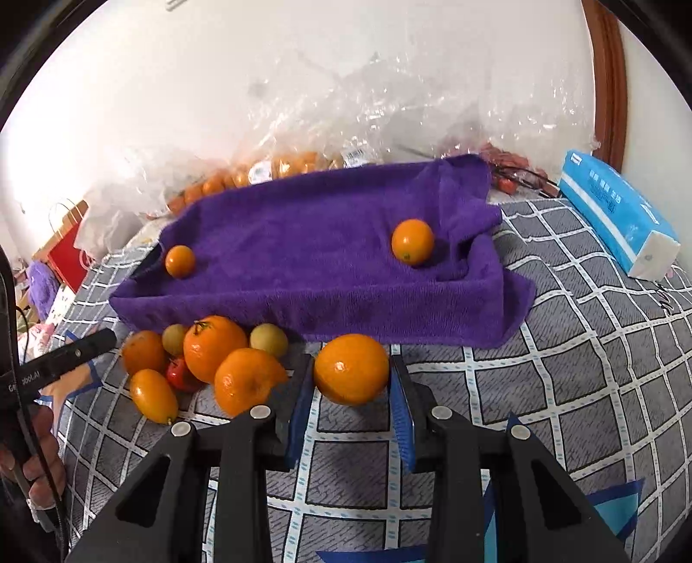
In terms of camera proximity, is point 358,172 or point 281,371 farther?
point 358,172

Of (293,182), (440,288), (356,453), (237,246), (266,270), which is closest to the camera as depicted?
(356,453)

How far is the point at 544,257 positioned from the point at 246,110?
523 mm

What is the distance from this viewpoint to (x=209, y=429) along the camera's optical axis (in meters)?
0.07

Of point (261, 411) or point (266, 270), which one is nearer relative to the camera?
point (261, 411)

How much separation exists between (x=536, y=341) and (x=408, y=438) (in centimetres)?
11.4

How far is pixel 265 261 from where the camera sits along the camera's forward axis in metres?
0.23

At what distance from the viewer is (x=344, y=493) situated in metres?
0.10

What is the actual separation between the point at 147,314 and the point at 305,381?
170 millimetres

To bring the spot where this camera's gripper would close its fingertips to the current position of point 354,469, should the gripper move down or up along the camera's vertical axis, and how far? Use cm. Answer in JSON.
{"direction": "down", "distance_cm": 4.4}

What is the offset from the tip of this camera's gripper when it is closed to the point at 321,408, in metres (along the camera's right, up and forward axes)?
(-0.017, -0.023, 0.002)

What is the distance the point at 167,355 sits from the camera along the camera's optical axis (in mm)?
159

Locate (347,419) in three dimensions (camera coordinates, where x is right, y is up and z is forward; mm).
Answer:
(-2, -63, 124)

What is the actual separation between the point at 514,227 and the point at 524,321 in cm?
11.7

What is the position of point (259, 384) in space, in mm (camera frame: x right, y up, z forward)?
(-44, -43, 118)

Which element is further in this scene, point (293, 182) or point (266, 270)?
point (293, 182)

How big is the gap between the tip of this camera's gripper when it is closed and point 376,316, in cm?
3.2

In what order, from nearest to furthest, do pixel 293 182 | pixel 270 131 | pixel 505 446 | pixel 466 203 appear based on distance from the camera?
1. pixel 505 446
2. pixel 466 203
3. pixel 293 182
4. pixel 270 131

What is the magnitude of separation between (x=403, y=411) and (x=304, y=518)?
0.07 metres

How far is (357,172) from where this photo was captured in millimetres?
285

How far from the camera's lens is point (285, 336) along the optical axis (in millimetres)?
159

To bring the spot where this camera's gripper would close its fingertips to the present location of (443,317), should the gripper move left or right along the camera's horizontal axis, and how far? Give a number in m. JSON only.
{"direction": "right", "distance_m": 0.049}

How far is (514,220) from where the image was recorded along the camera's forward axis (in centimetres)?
22.4

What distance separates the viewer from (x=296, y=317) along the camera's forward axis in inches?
6.04

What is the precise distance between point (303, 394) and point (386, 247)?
0.473 ft

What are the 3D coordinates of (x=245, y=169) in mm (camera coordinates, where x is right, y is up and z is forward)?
(-183, 217, 402)

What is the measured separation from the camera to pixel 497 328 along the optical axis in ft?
0.43
